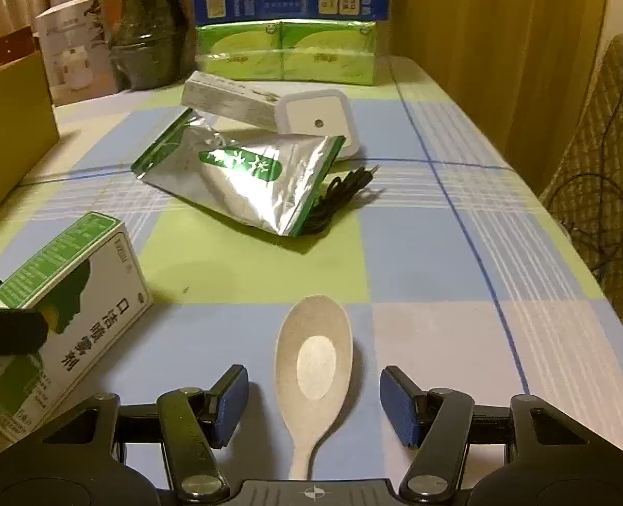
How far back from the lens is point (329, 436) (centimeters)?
Roughly 14 cm from the viewpoint.

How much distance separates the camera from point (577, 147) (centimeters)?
The camera is 67 cm from point (577, 147).

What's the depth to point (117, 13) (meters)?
It's 0.46 m away.

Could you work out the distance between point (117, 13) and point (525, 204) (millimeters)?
About 614 mm, straight-line.

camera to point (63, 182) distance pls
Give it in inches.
13 in, roughly.

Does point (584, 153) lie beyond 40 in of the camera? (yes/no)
no

